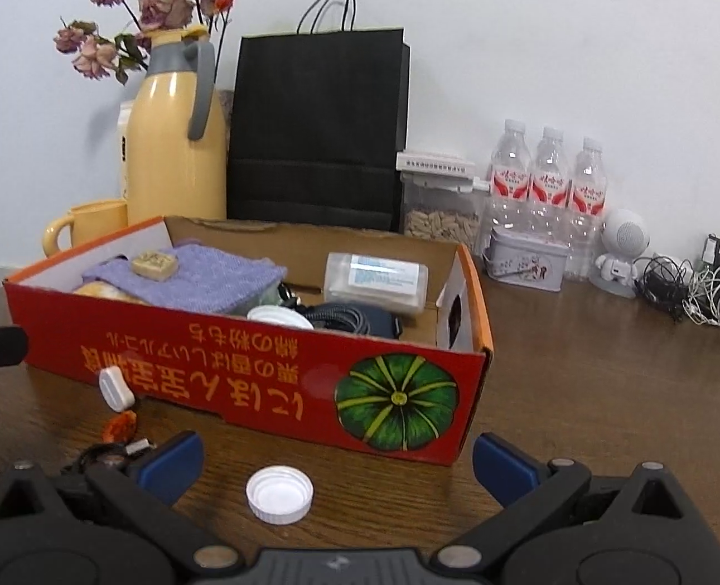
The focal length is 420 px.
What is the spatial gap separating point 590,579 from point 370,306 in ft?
0.963

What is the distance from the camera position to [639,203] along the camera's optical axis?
573mm

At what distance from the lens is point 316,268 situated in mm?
421

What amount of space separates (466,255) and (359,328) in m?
0.137

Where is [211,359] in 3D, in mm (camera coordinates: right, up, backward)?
(-77, -34, -204)

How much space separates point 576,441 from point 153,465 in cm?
24.5

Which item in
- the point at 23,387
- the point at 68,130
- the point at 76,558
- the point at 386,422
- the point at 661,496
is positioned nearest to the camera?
the point at 76,558

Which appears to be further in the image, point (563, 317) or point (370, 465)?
point (563, 317)

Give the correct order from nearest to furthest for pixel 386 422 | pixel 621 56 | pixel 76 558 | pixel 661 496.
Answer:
pixel 76 558
pixel 661 496
pixel 386 422
pixel 621 56

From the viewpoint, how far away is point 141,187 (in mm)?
469

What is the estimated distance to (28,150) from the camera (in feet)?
2.609

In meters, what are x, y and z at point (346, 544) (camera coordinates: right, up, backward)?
(-0.005, -0.107, -0.154)

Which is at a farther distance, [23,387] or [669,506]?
[23,387]

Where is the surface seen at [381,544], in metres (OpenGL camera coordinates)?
(0.011, -0.108, -0.156)

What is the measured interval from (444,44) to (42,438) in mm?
698

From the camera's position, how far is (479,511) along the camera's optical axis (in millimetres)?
176

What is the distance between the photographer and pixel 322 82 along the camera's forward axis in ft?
1.741

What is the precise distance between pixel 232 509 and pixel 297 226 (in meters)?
0.293

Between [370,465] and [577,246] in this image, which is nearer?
[370,465]

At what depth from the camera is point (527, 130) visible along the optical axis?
0.586 meters

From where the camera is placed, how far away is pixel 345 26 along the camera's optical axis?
0.589 metres

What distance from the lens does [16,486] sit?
5.7 centimetres

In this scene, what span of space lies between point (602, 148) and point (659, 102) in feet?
0.544
